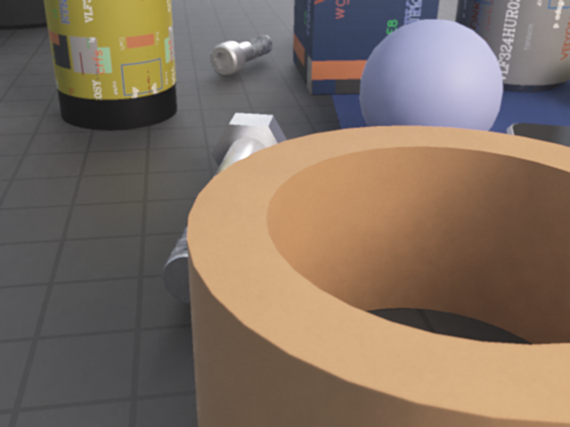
1. Between the spot at pixel column 338, row 6 and the spot at pixel column 393, row 193, which is at greater depth?
The spot at pixel column 338, row 6.
2. Give me the depth of the bolt near column 236, row 54. No need to be exact. Say it as you would aloud.
Thirty-eight centimetres.
3. In this image, is the spot at pixel column 259, row 330 over 6 centimetres away from the camera? (Y/N)
Y.
4. Is the ball near column 432, row 78 more remote from the camera than the spot at pixel column 354, row 335? (Y/N)
Y.
